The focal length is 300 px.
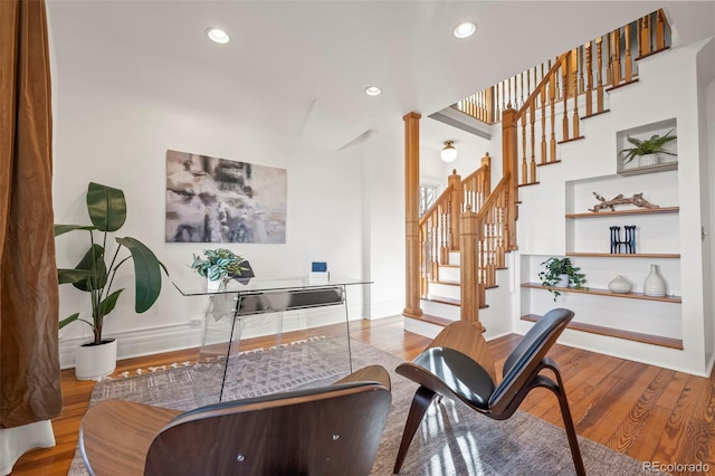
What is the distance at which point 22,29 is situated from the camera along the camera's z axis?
1350 mm

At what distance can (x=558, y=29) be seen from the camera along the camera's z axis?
2.16 metres

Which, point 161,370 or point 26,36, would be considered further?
point 161,370

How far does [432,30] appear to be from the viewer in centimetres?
221

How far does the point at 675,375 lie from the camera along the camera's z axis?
2408 millimetres

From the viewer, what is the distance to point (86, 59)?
2.57 m

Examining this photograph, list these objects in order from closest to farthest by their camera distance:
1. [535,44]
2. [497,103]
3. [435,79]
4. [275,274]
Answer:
1. [535,44]
2. [435,79]
3. [275,274]
4. [497,103]

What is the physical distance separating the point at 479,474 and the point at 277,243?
291cm

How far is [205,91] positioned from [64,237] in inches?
73.5

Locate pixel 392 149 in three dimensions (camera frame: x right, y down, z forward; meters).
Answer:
(0.56, -1.40, 4.69)

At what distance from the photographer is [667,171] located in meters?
2.89

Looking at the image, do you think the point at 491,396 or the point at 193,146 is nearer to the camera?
the point at 491,396

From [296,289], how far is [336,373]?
0.88 meters

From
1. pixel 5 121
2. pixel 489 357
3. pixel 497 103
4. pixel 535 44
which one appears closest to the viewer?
pixel 5 121

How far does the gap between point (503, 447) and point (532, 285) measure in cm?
255

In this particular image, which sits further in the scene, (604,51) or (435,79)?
(604,51)

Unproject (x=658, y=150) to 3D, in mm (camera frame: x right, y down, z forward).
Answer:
(2857, -832, 2820)

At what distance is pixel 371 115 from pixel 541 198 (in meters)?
2.28

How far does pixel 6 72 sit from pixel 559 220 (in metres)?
4.39

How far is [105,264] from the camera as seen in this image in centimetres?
265

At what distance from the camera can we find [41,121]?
145cm

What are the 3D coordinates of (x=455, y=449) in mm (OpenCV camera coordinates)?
(510, 1104, 1550)

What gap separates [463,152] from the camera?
18.4ft
